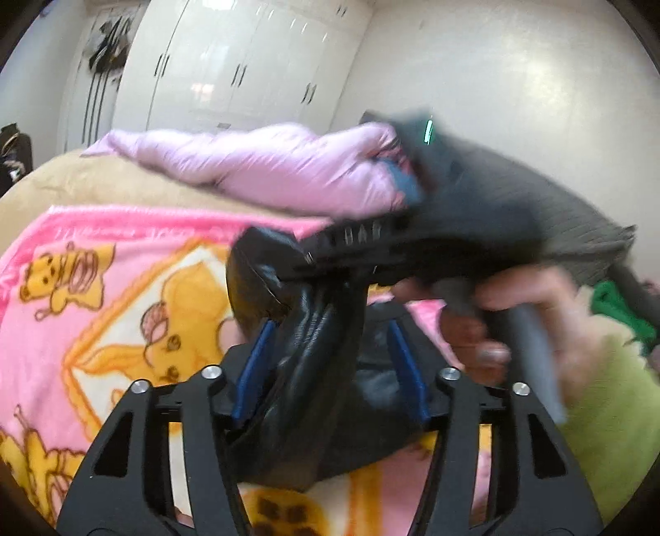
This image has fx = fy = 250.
Where along the depth axis is the point at [408, 220], counting from the camera? I need it in cm. Roughly is fine. Roughly 12 centimetres.
distance camera the point at [141, 358]
I need it in cm. Roughly is fine. The point at [141, 358] sits about 25 centimetres away.
Please estimate how far the point at [374, 451] lies from the point at [225, 145]. I need it in cm. Roughly is fine. It's about 93 centimetres.
Which one's nearer, the point at [225, 145] or the point at [371, 108]? Should be the point at [225, 145].
Roughly how far is the point at [371, 108] from the point at [408, 220] in the actual scene? I need it in cm. Roughly is fine. They're about 255 centimetres apart.
What's the 3D distance the point at [141, 358] to the point at [374, 115]? I need it in cm. Roughly is fine. Somewhere around 228 centimetres.
Tell me the distance between the camera and the point at [205, 256]. I need it in cm. Roughly is fine. Approximately 48 centimetres.
Compute the depth of the point at [374, 451] in camera coordinates. I need it in cm. Roughly is fine. Roughly 23 centimetres.
